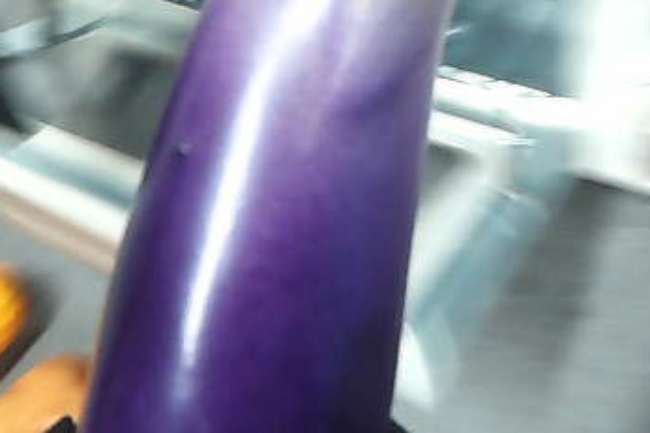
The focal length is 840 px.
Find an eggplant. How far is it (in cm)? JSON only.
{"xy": [283, 220], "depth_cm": 8.7}
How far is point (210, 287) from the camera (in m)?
0.087
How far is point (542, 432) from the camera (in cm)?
34.2
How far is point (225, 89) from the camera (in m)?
0.091
